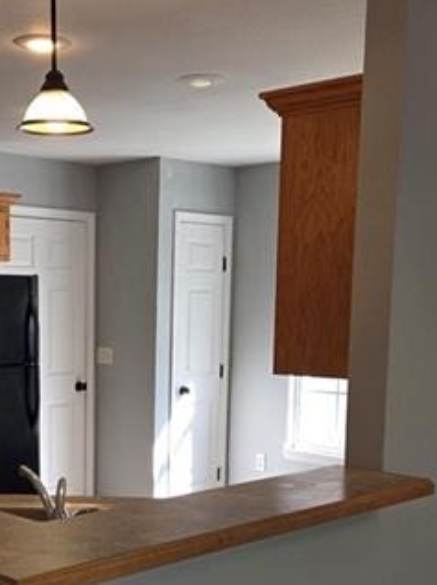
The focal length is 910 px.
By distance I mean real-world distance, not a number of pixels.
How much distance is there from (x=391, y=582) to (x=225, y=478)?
13.3 ft

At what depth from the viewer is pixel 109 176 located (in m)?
6.17

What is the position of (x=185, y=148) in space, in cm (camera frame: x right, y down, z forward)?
(-21, -82, 552)

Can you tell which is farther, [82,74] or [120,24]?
[82,74]

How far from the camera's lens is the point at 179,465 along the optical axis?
238 inches

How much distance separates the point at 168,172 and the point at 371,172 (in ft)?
11.7

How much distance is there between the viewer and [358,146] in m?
2.76

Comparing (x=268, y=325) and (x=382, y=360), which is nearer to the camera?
(x=382, y=360)

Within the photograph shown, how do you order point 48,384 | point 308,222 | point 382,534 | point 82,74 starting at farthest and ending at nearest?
point 48,384 → point 82,74 → point 308,222 → point 382,534

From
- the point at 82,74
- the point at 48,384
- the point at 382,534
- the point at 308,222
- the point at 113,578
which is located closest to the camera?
the point at 113,578

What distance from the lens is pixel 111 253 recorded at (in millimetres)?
6156

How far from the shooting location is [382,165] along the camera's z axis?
243 centimetres

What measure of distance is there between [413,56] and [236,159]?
3.63 metres

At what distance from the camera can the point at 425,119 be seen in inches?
98.3

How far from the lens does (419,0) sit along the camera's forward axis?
2.45 metres

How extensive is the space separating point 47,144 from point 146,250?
3.17 feet

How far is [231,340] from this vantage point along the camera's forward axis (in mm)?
6399

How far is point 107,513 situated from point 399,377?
0.97m

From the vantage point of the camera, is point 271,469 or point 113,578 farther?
point 271,469

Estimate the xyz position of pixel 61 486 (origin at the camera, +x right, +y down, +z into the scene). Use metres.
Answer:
(-0.44, 0.55, 2.53)

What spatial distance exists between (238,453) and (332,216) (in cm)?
373

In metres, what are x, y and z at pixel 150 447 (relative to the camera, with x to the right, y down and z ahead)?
(-0.44, 1.01, 5.86)

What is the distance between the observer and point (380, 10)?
2.44m
